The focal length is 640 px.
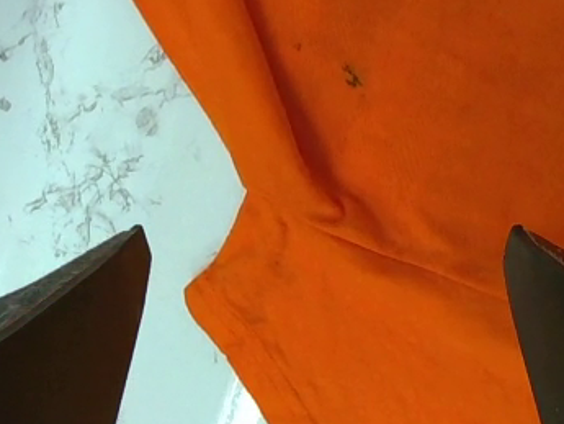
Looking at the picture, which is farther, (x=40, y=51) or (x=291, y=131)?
(x=40, y=51)

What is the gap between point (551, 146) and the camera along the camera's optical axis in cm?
21.5

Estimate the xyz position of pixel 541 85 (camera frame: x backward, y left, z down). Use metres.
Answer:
(-0.212, -0.090, -0.043)

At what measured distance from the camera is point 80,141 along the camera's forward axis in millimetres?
317

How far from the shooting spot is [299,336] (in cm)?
28.2

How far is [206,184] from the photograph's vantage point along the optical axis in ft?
0.95

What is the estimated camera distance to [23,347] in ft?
0.32

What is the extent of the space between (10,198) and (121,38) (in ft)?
0.38

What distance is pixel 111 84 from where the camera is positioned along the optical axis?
0.30 m

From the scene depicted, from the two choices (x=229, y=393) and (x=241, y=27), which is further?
(x=229, y=393)

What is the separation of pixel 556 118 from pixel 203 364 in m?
0.20

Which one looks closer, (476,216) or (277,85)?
(476,216)

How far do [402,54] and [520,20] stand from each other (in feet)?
0.14

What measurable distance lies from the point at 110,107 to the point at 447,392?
0.643 ft

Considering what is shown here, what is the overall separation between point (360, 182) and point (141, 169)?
0.11 m

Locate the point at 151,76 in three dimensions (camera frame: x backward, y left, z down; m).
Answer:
(-0.289, 0.059, -0.061)

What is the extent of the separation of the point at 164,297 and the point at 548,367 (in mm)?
222

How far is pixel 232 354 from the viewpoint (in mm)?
299

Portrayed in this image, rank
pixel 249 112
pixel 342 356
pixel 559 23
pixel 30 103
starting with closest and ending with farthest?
pixel 559 23 < pixel 249 112 < pixel 342 356 < pixel 30 103

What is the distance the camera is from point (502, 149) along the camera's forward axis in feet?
0.73

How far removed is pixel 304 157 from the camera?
258 mm

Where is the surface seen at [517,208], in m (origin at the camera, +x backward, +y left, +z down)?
(-0.225, -0.085, -0.001)

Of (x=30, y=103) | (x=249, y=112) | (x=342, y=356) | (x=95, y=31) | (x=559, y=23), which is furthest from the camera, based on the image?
(x=30, y=103)
